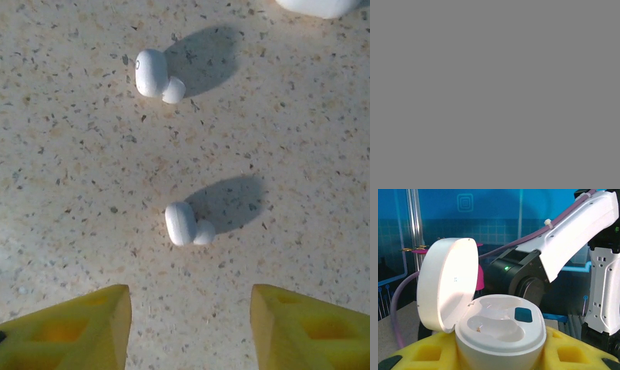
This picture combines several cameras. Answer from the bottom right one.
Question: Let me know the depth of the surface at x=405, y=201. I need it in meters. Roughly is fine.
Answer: In this image, the depth of the surface at x=405, y=201 is roughly 0.78 m.

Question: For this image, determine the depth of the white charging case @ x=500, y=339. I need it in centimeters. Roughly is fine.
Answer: The white charging case @ x=500, y=339 appears at a camera distance of 7 cm.

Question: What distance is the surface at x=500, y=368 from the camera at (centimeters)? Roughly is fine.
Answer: In this image, the depth of the surface at x=500, y=368 is roughly 6 cm.

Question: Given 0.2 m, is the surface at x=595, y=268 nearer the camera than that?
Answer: nope

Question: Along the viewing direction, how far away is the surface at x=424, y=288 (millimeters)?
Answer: Relative to the camera, the surface at x=424, y=288 sits at a depth of 65 mm.

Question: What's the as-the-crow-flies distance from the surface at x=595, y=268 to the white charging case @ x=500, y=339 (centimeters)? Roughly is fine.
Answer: The direct distance between the surface at x=595, y=268 and the white charging case @ x=500, y=339 works out to 37 cm.

